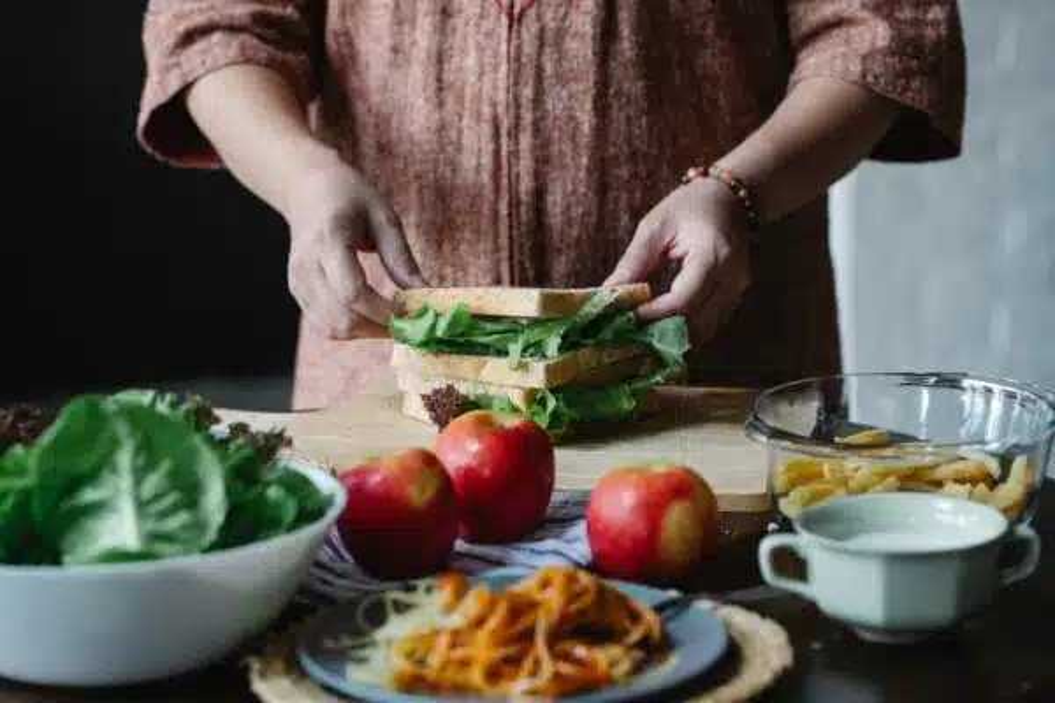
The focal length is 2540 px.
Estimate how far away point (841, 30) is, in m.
1.711
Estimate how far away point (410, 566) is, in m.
1.231
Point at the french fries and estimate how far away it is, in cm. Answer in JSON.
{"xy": [904, 477], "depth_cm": 124.1}
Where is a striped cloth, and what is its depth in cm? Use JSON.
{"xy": [466, 558], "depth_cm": 127.5}
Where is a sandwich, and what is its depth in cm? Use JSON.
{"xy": [533, 352], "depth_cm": 155.8}
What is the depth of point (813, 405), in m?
1.398
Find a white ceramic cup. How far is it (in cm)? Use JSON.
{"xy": [899, 561], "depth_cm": 109.7}
